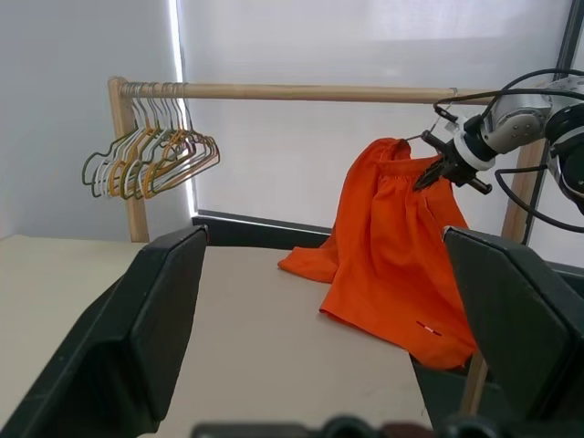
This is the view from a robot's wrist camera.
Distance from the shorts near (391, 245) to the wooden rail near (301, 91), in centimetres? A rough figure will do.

32 cm

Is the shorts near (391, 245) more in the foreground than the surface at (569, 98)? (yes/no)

No

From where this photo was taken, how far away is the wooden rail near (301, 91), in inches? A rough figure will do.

26 in

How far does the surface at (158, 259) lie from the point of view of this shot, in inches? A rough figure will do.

3 in

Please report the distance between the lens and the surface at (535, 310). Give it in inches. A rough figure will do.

3 in

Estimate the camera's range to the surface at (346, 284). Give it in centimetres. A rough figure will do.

56 cm

